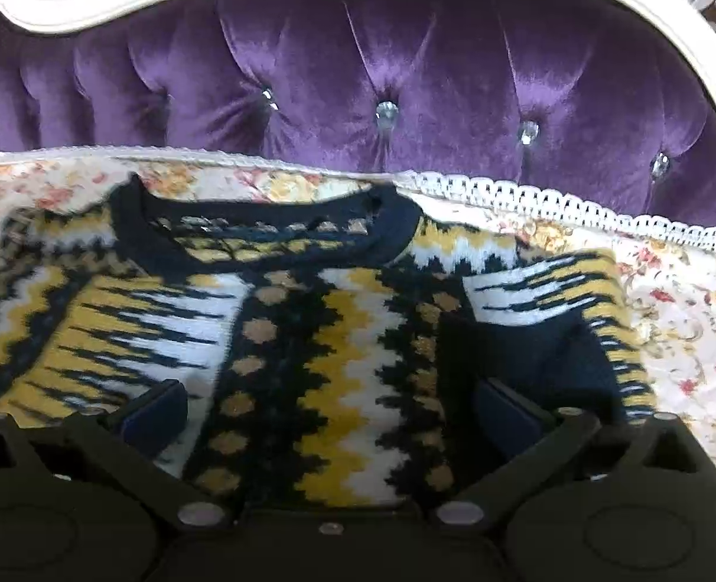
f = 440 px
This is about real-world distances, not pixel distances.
spatial distance the spot at pixel (342, 341) to the spot at pixel (695, 394):
6.5 inches.
farther target (the spot at pixel (342, 341), the spot at pixel (114, 444)):
The spot at pixel (342, 341).
lens-to-spot at pixel (695, 394) distance:
6.1 inches.
